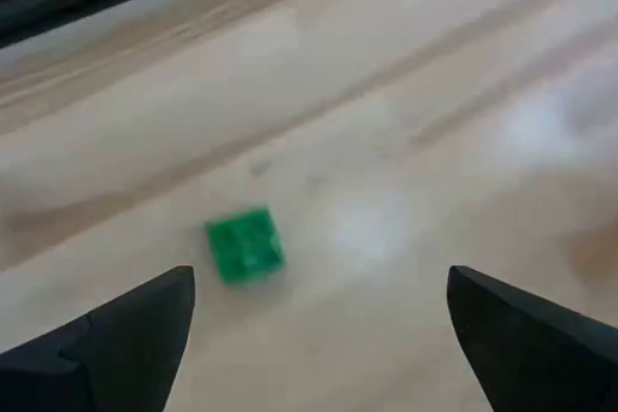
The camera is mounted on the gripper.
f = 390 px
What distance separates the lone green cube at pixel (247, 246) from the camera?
About 0.194 m from the camera.
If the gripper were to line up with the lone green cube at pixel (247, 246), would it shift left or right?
Easy: left.
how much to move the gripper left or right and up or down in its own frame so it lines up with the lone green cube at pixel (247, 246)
It's 0.031 m to the left and 0.024 m down in the gripper's frame.
